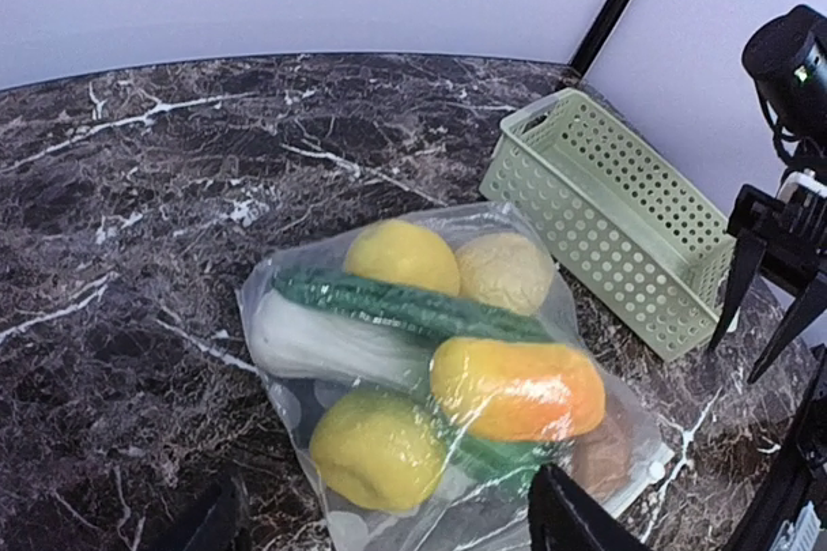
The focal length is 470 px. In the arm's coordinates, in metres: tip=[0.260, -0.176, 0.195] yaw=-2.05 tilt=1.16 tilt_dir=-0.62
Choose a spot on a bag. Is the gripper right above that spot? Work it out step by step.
Bag: at (423, 359)
Going straight down, the gripper lands at: (292, 544)
Error right in the picture ≈ 0.052 m
Error up in the picture ≈ 0.093 m
Picture right, in the arm's axes = (cos(yaw), sin(yaw)) = (cos(-2.05), sin(-2.05)) = (-0.461, -0.887)
Picture up, in the arm's axes = (-sin(yaw), cos(yaw)) = (0.887, -0.461)
Move = error right × picture right + error up × picture up = 0.052 × (-0.461, -0.887) + 0.093 × (0.887, -0.461) = (0.059, -0.089) m
Goal = tip + move = (0.260, -0.176) + (0.059, -0.089) = (0.319, -0.265) m
Length of the move = √(0.059² + (-0.089)²) = 0.107 m
Lined up (within 0.02 m)? 0.107 ≥ 0.02, so no
